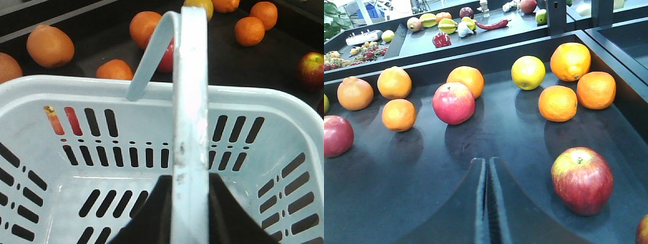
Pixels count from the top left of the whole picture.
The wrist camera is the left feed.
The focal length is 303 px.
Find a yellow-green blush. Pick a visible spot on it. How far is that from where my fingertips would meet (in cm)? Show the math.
Where the fingertips would meet: pixel (188, 195), depth ≈ 12.0 cm
Yellow-green blush: pixel (315, 70), depth ≈ 62.8 cm
Forward = object depth - fingertip depth = 62.8 - 12.0 = 50.8 cm
Right of the fingertips ≈ 26.2 cm
Down from the fingertips ≈ -13.0 cm
Distance = √(forward² + right² + down²) = √(50.8² + 26.2² + (-13.0)²) = 58.6 cm
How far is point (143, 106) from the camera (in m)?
0.26
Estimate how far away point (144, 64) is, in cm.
20.2
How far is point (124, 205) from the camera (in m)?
0.34
